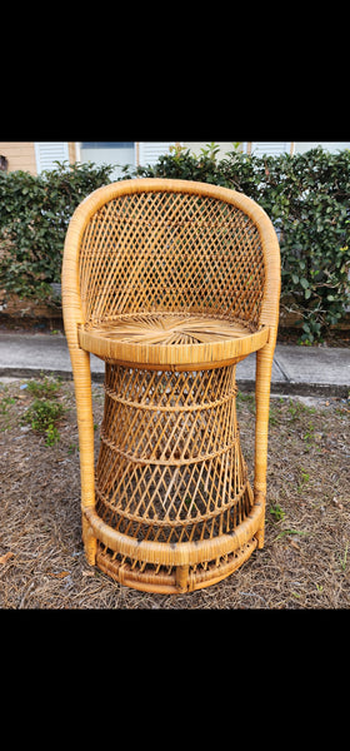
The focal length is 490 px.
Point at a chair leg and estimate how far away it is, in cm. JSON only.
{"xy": [85, 443], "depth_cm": 113.7}
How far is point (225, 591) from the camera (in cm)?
109.7
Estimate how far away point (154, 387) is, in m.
1.088
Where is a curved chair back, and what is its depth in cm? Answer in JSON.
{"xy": [170, 254], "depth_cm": 142.8}
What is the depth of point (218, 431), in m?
1.138
